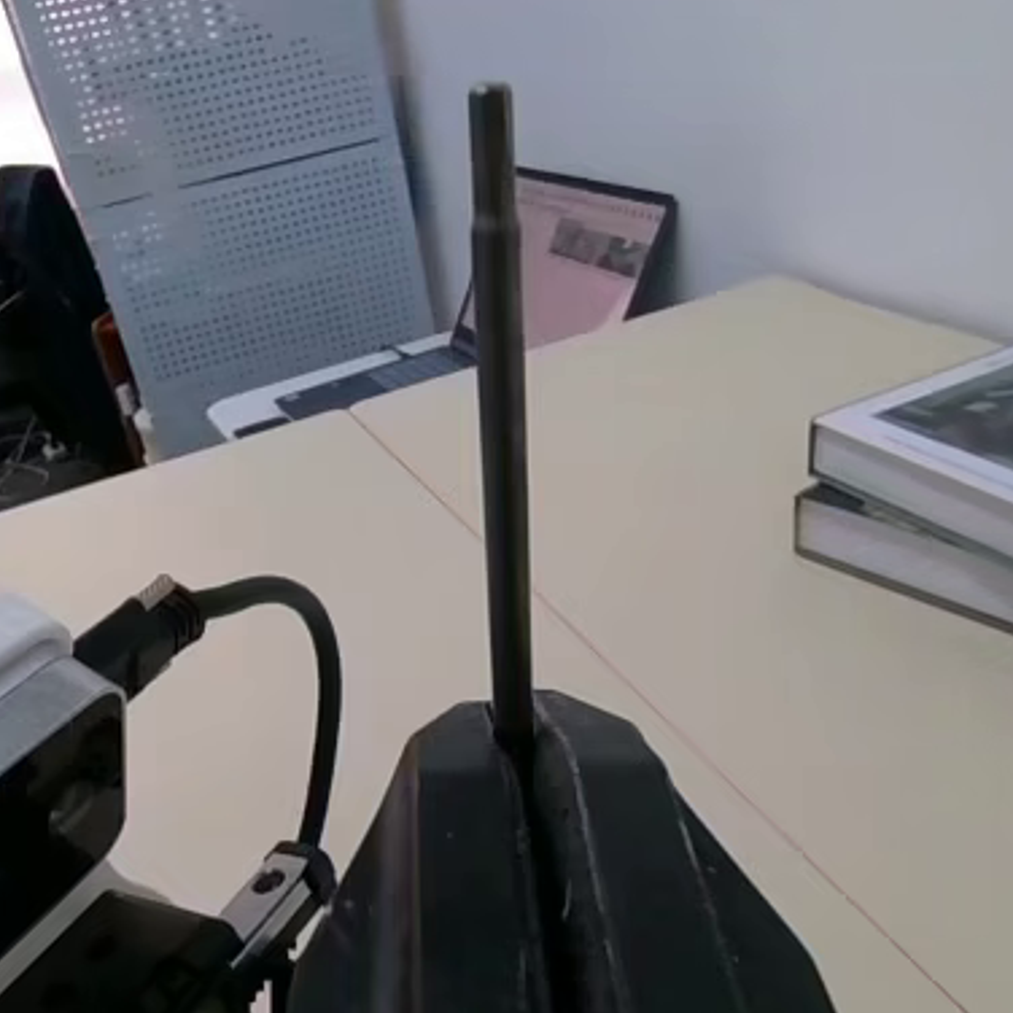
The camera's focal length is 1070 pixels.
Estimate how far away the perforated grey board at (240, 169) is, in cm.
141.3
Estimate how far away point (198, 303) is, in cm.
145.5
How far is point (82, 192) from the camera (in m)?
1.366
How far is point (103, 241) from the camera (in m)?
1.398
